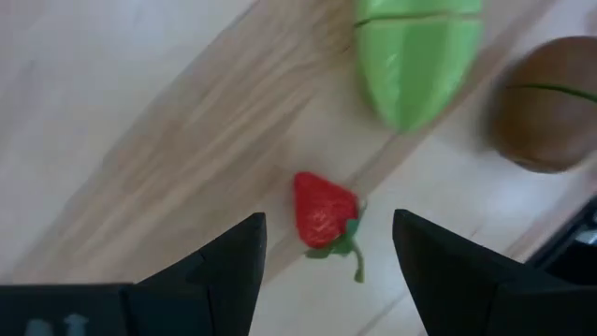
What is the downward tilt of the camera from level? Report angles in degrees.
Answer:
70 degrees.
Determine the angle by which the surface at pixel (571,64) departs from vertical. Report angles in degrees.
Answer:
37 degrees.
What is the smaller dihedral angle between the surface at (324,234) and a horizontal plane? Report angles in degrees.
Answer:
16 degrees.
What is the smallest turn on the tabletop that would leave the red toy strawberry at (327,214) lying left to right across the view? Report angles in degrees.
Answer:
67 degrees.
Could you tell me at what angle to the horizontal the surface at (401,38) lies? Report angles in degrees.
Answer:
35 degrees.
